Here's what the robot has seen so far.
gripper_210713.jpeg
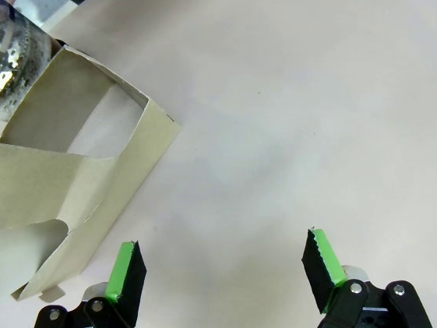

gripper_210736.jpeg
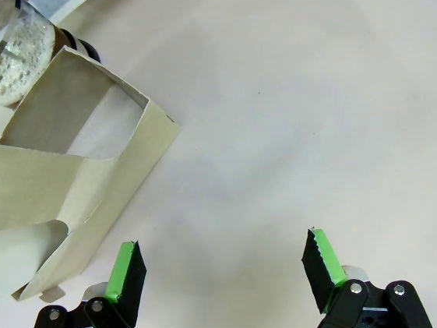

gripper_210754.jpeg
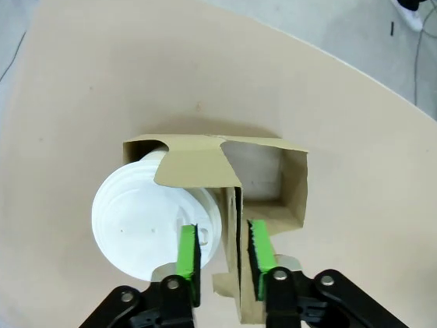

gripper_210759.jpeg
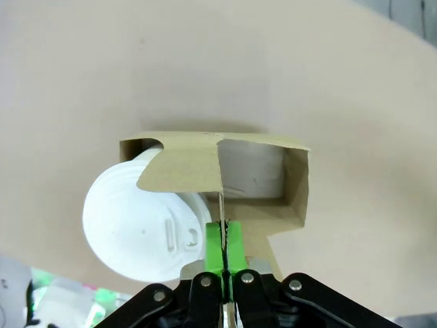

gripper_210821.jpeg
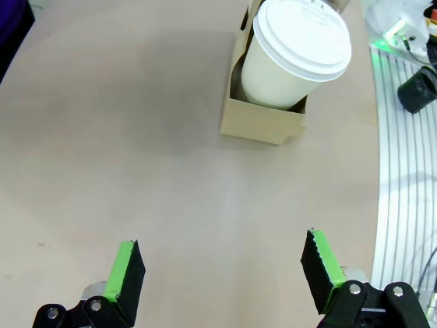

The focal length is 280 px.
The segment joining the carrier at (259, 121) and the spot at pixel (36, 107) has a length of 32.2 cm.
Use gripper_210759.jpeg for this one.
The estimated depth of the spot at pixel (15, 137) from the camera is 40.6 cm.
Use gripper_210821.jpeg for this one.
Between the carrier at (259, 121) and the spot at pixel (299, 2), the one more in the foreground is the spot at pixel (299, 2).
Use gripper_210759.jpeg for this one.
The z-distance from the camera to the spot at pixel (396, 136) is 43.9 cm.
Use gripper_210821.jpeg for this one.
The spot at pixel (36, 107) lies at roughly 35.6 cm from the camera.
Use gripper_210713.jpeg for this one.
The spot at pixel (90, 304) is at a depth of 8.5 cm.
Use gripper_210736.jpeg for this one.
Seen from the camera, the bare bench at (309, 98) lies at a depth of 23.9 cm.
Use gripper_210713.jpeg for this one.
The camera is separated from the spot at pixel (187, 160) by 24.6 cm.
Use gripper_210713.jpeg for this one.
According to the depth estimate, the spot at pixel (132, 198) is 24.9 cm from the camera.
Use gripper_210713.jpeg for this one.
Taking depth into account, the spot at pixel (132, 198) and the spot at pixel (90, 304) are 16.8 cm apart.
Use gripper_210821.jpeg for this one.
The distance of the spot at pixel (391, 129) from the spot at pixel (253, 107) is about 46.9 cm.
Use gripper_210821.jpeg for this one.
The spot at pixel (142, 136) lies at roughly 35.7 cm from the camera.
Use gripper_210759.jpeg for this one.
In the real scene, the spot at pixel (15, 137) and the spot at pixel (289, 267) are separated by 54.0 cm, point to point.
